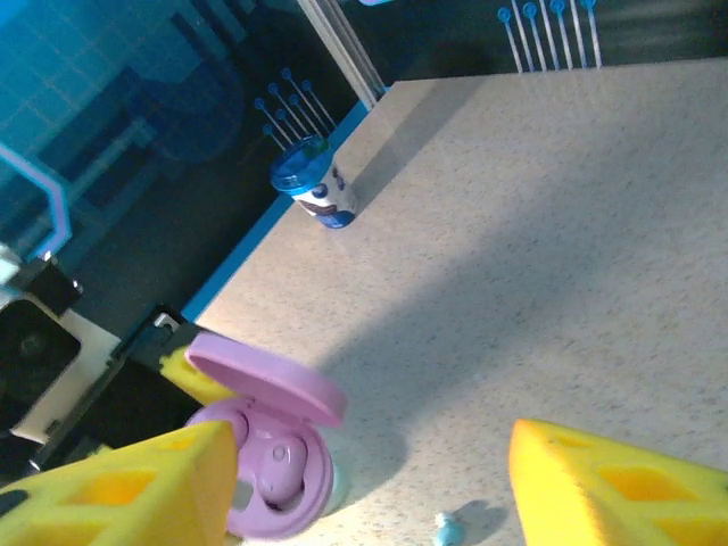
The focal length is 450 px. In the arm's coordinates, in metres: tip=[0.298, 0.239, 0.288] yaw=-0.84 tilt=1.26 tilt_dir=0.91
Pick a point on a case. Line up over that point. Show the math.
Case: at (267, 455)
Spot straight below the gripper: below the image
Offset right in the image ≈ -0.058 m
Offset up in the image ≈ 0.020 m
Image right, in the arm's axes = (cos(yaw), sin(yaw)) = (cos(-0.84), sin(-0.84)) = (0.667, -0.745)
Image up, in the arm's axes = (-sin(yaw), cos(yaw)) = (0.745, 0.667)
Move = offset right · image right + offset up · image up = -0.058 · (0.667, -0.745) + 0.020 · (0.745, 0.667) = (-0.024, 0.057) m
Goal = tip + move = (0.298, 0.239) + (-0.024, 0.057) = (0.274, 0.296) m
Length of the move = √((-0.024)² + 0.057²) = 0.062 m
Already lined up (within 0.02 m)? 0.062 ≥ 0.02, so no
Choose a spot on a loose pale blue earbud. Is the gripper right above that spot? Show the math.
Loose pale blue earbud: at (446, 529)
Spot straight below the gripper: below the image
Offset right in the image ≈ -0.088 m
Offset up in the image ≈ 0.048 m
Image right, in the arm's axes = (cos(yaw), sin(yaw)) = (cos(-0.84), sin(-0.84)) = (0.667, -0.745)
Image up, in the arm's axes = (-sin(yaw), cos(yaw)) = (0.745, 0.667)
Move = offset right · image right + offset up · image up = -0.088 · (0.667, -0.745) + 0.048 · (0.745, 0.667) = (-0.023, 0.098) m
Goal = tip + move = (0.298, 0.239) + (-0.023, 0.098) = (0.275, 0.337) m
Length of the move = √((-0.023)² + 0.098²) = 0.101 m
Lined up (within 0.02 m)? 0.101 ≥ 0.02, so no
